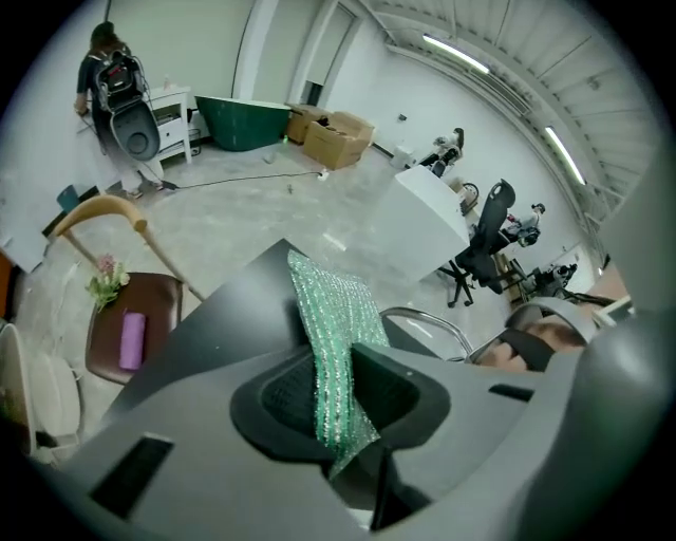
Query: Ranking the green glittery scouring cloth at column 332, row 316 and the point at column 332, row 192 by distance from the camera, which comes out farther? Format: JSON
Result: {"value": "point at column 332, row 192"}
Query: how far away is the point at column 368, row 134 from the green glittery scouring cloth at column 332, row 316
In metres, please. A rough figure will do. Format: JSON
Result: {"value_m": 2.7}
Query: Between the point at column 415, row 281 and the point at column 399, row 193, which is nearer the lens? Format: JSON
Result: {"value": "point at column 399, row 193"}
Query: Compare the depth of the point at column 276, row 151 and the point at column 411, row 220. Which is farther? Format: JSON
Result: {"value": "point at column 276, row 151"}
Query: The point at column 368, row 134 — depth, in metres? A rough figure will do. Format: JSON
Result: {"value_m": 1.9}
